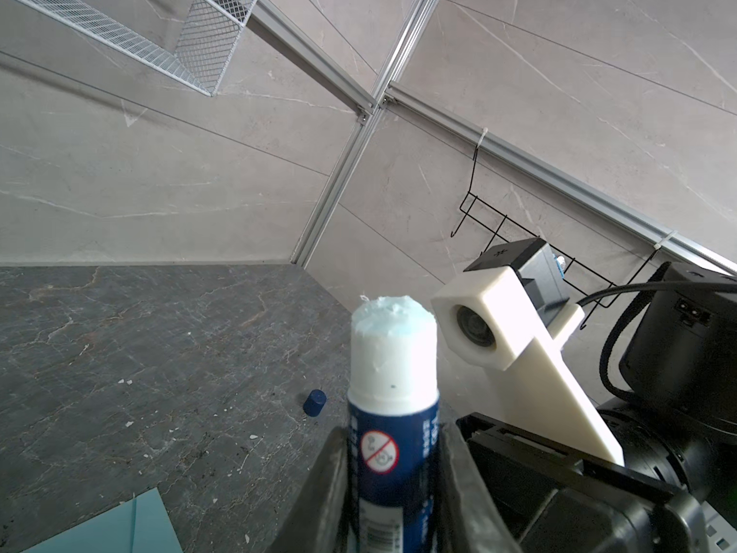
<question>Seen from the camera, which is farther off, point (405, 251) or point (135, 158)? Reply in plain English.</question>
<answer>Point (405, 251) is farther.</answer>
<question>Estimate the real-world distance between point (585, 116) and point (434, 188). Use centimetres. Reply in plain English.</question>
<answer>roughly 31.9 centimeters</answer>
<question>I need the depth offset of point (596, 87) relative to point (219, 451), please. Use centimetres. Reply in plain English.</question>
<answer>Point (596, 87) is farther by 19.3 centimeters.</answer>
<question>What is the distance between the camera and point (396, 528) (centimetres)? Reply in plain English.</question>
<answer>7.0 centimeters, roughly.</answer>
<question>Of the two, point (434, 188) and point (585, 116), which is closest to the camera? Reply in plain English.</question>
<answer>That's point (585, 116).</answer>
